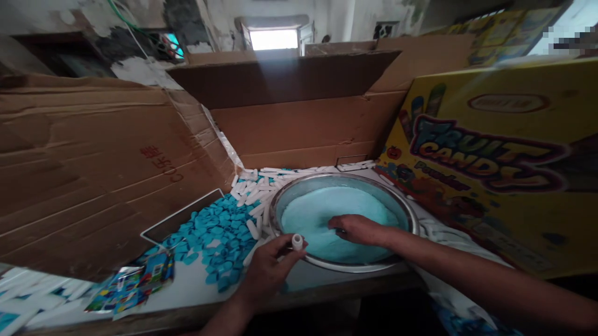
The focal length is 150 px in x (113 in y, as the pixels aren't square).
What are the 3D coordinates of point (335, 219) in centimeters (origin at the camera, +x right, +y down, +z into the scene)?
(9.2, 15.2, 33.2)

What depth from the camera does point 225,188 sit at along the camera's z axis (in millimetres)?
575

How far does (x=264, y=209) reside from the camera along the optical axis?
1.597ft

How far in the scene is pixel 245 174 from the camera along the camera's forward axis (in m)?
0.648

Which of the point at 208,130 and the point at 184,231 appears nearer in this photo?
the point at 184,231

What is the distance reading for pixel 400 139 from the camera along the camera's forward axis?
0.523 metres

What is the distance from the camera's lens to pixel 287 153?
656 millimetres

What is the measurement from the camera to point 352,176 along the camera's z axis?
1.704 feet

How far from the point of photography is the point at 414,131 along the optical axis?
18.40 inches

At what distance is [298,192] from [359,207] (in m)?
0.209

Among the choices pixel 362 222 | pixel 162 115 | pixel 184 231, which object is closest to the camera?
pixel 362 222

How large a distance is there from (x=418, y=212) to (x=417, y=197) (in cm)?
6.8

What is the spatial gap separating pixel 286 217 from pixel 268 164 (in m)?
0.336

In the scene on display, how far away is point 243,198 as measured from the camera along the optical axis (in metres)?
0.542

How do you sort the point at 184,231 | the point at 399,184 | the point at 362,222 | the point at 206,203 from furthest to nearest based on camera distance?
the point at 399,184
the point at 206,203
the point at 184,231
the point at 362,222

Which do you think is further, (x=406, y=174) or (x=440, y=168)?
(x=406, y=174)

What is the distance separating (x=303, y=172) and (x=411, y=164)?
16.05 inches

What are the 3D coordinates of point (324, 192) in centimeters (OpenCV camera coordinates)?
(11.2, 11.7, 53.5)

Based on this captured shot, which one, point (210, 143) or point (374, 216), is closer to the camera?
point (374, 216)

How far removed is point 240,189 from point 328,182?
0.351 metres

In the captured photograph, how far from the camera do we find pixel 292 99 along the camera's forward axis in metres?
1.652

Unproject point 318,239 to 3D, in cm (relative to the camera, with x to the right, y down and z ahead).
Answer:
(6.2, 23.9, 37.3)

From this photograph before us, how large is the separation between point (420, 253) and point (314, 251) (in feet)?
0.674
